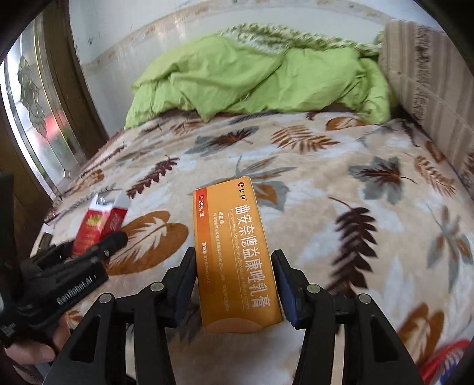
(1) I'd like to know the width of the orange medicine box at (236, 280). (Unit: cm) Return JSON.
Solution: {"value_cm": 4.3}
